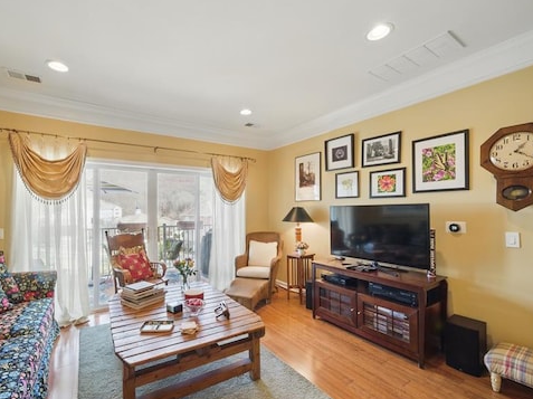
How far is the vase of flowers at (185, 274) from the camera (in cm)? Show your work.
Edge pixels: (179, 258), (190, 288)
True span ≈ 32.5 cm
Span in pixels = √((190 - 179)² + (288 - 258)²) = 32 px
Focal length ≈ 250 px
Depth = focal length × true span / span in pixels = 250 × 32.5 / 32 = 253.9 cm
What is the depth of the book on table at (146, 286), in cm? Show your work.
Edge pixels: (123, 289), (164, 282)
True span ≈ 37.9 cm
Span in pixels = √((164 - 123)² + (289 - 282)²) = 42 px
Depth = focal length × true span / span in pixels = 250 × 37.9 / 42 = 225.6 cm
